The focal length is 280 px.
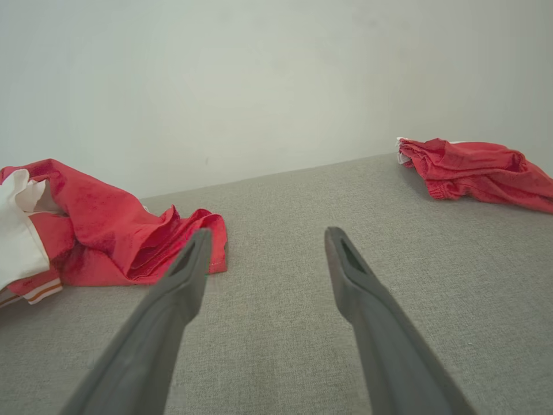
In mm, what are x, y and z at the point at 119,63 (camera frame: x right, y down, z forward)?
(-299, -275, 551)

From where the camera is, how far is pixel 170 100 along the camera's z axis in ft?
1.914

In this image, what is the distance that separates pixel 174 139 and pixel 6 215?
394mm

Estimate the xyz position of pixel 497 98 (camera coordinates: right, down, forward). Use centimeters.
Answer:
(48.0, -23.6, 60.9)

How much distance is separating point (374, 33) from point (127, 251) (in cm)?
57.3

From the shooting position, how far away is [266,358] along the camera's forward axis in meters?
0.193

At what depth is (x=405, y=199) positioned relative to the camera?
337 mm

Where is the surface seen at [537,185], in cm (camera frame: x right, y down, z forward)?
(26.7, -2.3, 27.9)

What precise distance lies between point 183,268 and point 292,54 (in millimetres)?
570

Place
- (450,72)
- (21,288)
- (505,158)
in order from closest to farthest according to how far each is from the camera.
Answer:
(21,288) < (505,158) < (450,72)

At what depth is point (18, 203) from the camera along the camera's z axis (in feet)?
0.888

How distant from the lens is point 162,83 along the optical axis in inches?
22.46

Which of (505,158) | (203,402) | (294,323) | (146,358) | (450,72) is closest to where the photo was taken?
(146,358)

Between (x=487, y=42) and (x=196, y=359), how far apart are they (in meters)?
0.749

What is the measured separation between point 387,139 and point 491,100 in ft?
0.771

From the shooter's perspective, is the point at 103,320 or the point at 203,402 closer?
the point at 203,402

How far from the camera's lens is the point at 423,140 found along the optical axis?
2.103 feet

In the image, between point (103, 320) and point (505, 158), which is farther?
point (505, 158)

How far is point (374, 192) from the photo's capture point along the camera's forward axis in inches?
14.28

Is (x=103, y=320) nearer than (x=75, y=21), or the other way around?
(x=103, y=320)

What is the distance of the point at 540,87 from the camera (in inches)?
23.72

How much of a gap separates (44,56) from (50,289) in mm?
507

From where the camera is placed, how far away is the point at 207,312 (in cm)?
23.4
